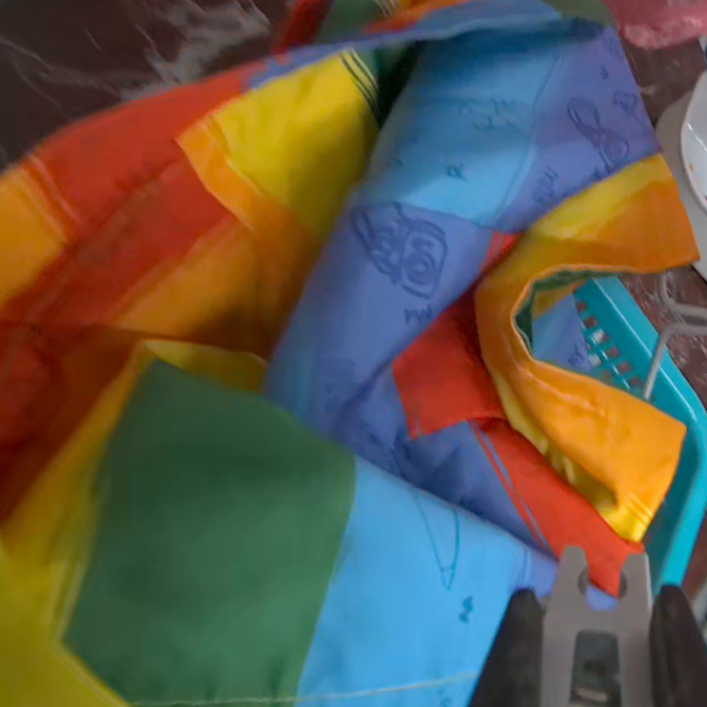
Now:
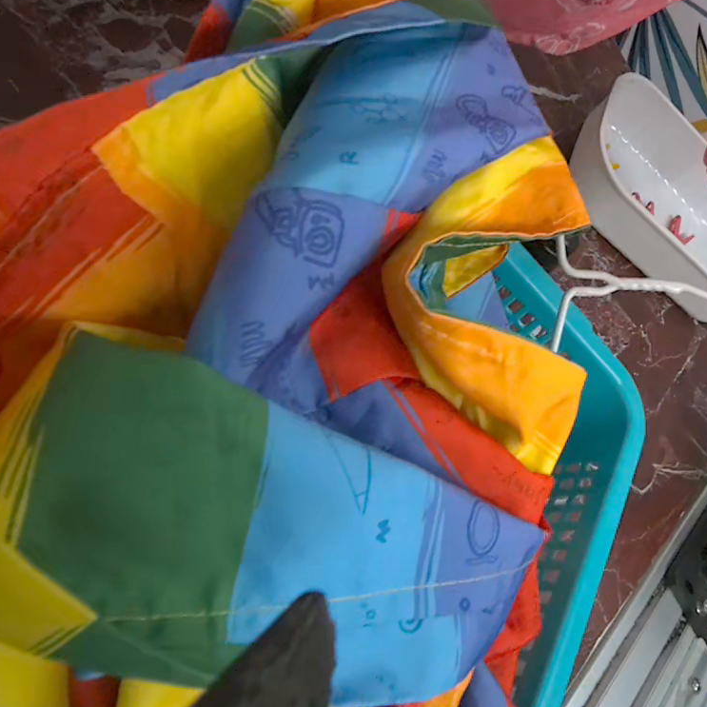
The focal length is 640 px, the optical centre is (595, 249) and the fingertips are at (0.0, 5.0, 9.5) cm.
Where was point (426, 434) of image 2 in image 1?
[512, 488]
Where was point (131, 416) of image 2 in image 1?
[204, 468]
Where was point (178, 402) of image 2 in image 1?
[257, 456]
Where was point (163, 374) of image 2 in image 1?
[242, 421]
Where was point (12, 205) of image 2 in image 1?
[88, 206]
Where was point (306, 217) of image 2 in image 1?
[408, 239]
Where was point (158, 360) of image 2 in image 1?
[237, 403]
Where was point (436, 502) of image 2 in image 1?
[523, 576]
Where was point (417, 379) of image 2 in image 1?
[502, 419]
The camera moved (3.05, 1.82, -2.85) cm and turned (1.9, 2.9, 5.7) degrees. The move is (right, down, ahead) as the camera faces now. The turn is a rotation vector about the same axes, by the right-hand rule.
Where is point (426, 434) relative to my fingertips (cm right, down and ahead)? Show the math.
In image 1: (512, 488)
Lens distortion: small
Without the rotation = (512, 488) rotated by (-1.9, -2.9, -5.7) degrees = (503, 523)
Shift in y = 523 - 434 = 89 px
Pixels from centre = 523 - 249 = 274 px
Depth = (focal length * move down - pixels from centre * move ahead) / shift = (640 * 1.82 - 274 * (-2.85)) / 89 = (1164.8 - (-780.9)) / 89 = 1945.7 / 89 = 21.9 cm
Right of the camera: about -5.8 cm
Down from the camera: about 5.9 cm
Offset = (right, down, depth) - fingertips = (-5.8, 5.9, 21.9) - (0.0, 5.0, 9.5) = (-5.8, 0.9, 12.4) cm
Between the fingers? no
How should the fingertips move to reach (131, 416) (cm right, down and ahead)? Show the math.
In image 1: (204, 468)
Lens distortion: small
Without the rotation = (204, 468) rotated by (-1.9, -2.9, -5.7) degrees = (179, 541)
Shift in y = 541 - 416 = 125 px
Pixels from centre = 541 - 249 = 292 px
Depth = (focal length * move down - pixels from centre * move ahead) / shift = (640 * 1.82 - 292 * (-2.85)) / 125 = (1164.8 - (-832.2)) / 125 = 1997 / 125 = 16.0 cm
Right of the camera: about -11.7 cm
Down from the camera: about 3.9 cm
Offset = (right, down, depth) - fingertips = (-11.7, 3.9, 16.0) - (0.0, 5.0, 9.5) = (-11.7, -1.1, 6.5) cm
Between the fingers? no
